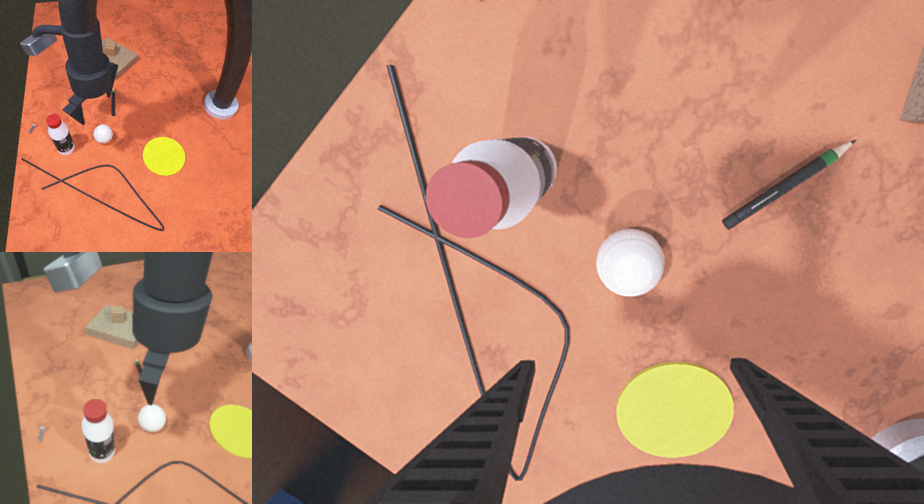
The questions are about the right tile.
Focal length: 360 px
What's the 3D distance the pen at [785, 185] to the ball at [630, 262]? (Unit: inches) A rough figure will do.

5 in

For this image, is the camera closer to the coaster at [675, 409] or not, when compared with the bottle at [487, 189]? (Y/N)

N

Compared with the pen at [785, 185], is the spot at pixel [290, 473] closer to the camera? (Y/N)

N

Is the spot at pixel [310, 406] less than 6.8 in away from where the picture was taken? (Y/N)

N

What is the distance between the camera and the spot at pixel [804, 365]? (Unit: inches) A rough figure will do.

12 in

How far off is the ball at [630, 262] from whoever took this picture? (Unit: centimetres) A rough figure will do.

23 cm

